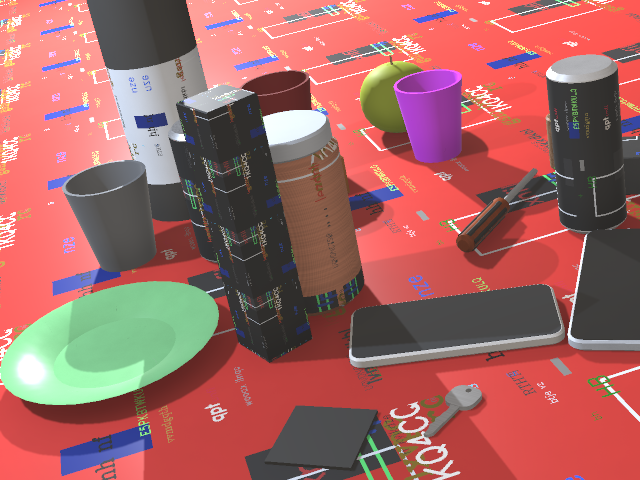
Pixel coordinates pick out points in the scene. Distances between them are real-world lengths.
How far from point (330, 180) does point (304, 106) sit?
11.92 inches

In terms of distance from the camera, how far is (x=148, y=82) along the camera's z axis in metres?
0.94

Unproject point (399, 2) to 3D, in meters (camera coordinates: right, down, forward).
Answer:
(0.122, -0.364, 1.587)

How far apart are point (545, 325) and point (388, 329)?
110 millimetres

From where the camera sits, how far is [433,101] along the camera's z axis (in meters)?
0.97

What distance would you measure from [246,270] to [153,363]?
0.12 metres

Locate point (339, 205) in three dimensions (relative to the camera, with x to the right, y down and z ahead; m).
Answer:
(0.014, -0.025, 0.763)

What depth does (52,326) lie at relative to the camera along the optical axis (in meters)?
0.83

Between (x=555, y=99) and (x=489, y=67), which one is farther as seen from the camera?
(x=489, y=67)

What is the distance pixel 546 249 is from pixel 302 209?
8.11 inches

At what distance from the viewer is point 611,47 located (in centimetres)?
121.7

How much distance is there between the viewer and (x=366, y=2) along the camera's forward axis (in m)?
1.63

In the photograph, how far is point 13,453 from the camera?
70.5 cm

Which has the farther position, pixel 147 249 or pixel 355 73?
pixel 355 73

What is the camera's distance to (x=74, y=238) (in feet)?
3.32

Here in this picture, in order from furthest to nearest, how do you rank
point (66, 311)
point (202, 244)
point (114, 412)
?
point (202, 244) > point (66, 311) > point (114, 412)

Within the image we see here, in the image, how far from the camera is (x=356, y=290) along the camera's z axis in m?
0.80
